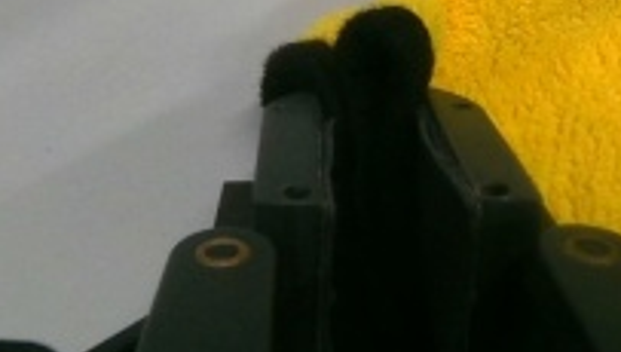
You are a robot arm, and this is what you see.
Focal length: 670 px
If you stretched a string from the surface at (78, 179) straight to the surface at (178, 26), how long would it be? Looks like 3.4 cm.
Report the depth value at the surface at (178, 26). Maybe 12.2 cm.
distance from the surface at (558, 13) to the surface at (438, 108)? Straight line: 4.9 cm.
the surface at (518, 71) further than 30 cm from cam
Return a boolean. False
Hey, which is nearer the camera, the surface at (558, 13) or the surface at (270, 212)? That would be the surface at (270, 212).
